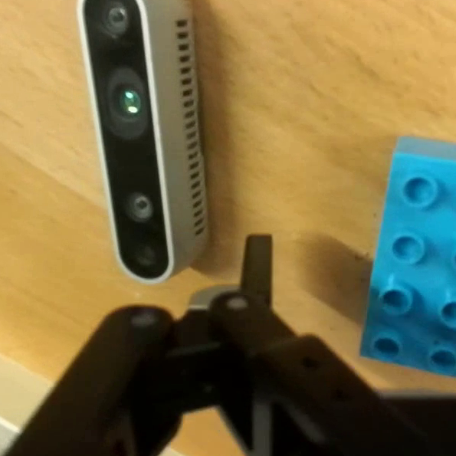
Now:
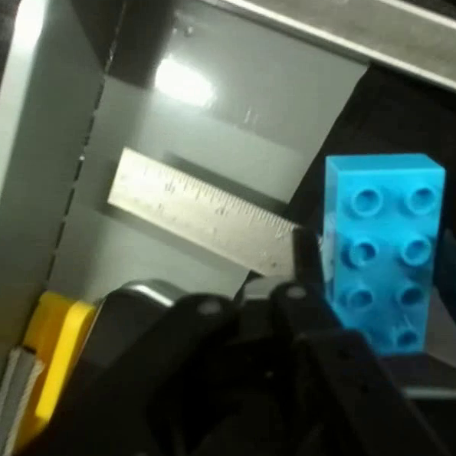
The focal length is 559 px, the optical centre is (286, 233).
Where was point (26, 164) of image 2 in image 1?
out of view
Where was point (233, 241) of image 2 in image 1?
out of view
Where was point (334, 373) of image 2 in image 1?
on the gripper
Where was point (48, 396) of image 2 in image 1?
out of view
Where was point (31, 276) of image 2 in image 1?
out of view
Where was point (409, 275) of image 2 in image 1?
moved
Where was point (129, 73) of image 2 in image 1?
out of view
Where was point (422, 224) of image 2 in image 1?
moved
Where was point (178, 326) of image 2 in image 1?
on the gripper
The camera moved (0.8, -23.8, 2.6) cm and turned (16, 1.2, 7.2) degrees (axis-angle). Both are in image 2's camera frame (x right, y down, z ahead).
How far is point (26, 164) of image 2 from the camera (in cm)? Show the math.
In image 1: out of view, so can't triangulate
Depth by eye ≈ 23.4 cm
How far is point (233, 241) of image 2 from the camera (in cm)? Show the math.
In image 1: out of view, so can't triangulate
Depth by eye ≈ 25.7 cm
